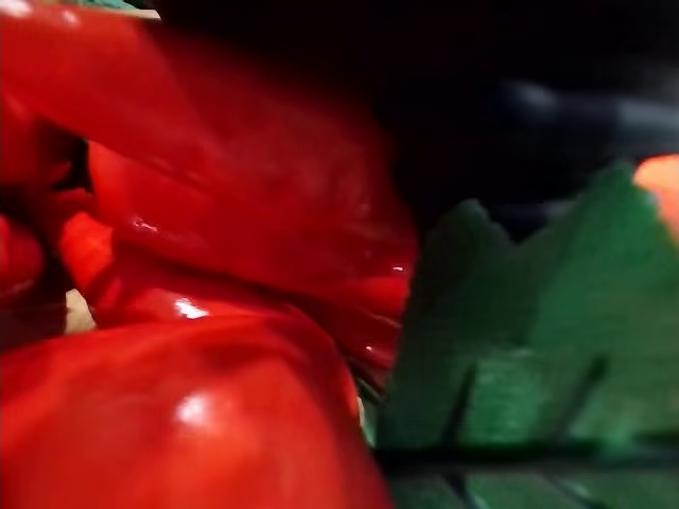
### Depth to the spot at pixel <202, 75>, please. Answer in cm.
6.4 cm

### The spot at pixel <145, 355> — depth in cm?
6.2 cm

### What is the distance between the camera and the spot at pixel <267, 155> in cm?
7.1 cm

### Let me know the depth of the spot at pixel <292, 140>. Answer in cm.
7.0 cm

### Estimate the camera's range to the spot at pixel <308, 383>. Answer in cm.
6.6 cm

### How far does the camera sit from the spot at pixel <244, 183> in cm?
7.3 cm

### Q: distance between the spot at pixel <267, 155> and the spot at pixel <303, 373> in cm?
4.8 cm

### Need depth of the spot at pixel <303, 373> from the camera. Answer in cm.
6.8 cm

